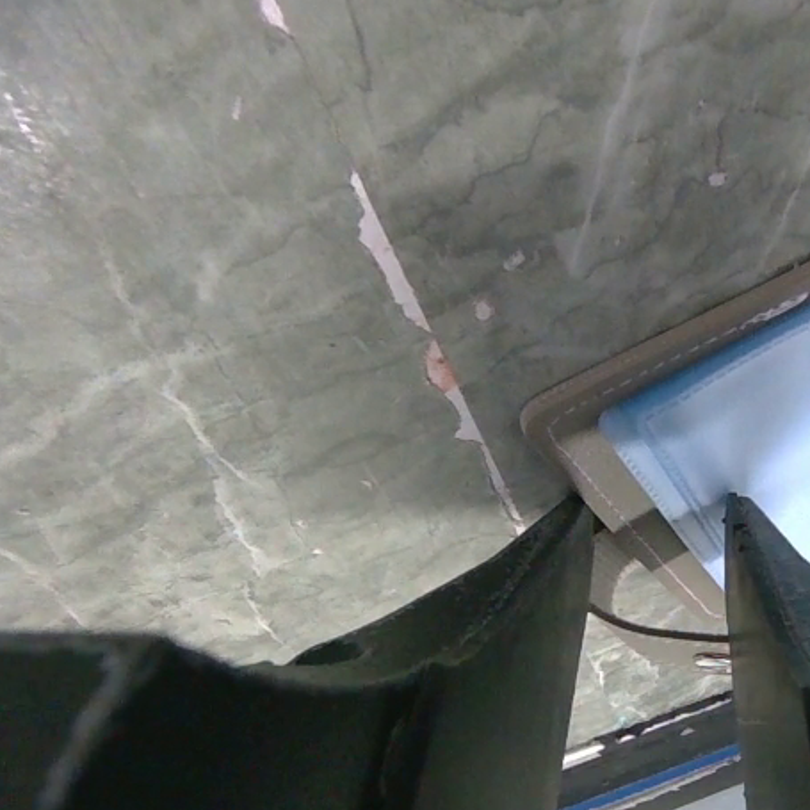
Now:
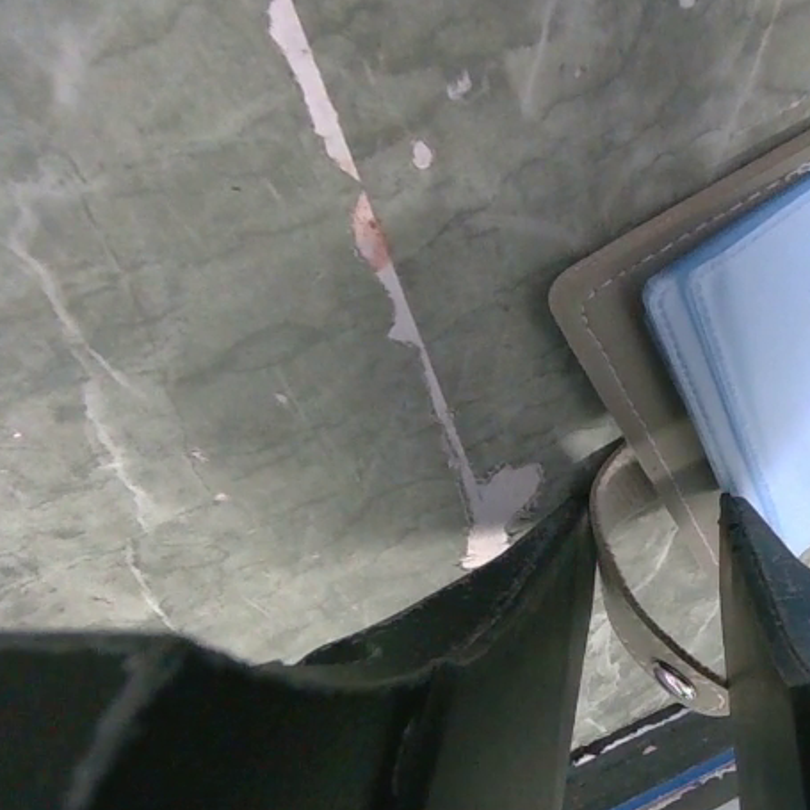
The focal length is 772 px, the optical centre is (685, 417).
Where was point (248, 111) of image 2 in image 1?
[341, 292]
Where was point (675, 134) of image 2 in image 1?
[707, 277]
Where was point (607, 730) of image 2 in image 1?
[647, 716]
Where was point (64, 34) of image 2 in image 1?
[206, 256]
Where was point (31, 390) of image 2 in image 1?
[176, 485]
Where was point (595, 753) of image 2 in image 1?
[635, 734]
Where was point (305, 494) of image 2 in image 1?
[385, 548]
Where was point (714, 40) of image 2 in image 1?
[742, 206]
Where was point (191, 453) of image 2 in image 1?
[294, 522]
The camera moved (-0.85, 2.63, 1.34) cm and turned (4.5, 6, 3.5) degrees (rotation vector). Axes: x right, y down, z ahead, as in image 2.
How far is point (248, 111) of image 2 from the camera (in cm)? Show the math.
In image 1: (341, 292)
Lens distortion: small
Corrected for the turn = (341, 292) rotated by (-4.5, -6, -3.5) degrees = (237, 373)
Parallax in y = 373 - 111 = 262 px
Pixels from centre = 373 - 417 = -44 px
Depth = (focal length * move down - pixels from centre * move ahead) / parallax = (772 * 2.63 - (-44) * 1.34) / 262 = (2030.36 - (-58.96)) / 262 = 2089.32 / 262 = 8.0 cm
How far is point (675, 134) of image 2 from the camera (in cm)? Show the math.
In image 1: (707, 277)
Lens distortion: small
Corrected for the turn = (707, 277) rotated by (-4.5, -6, -3.5) degrees = (620, 340)
Parallax in y = 340 - 134 = 206 px
Pixels from centre = 340 - 417 = -77 px
Depth = (focal length * move down - pixels from centre * move ahead) / parallax = (772 * 2.63 - (-77) * 1.34) / 206 = (2030.36 - (-103.18)) / 206 = 2133.54 / 206 = 10.4 cm
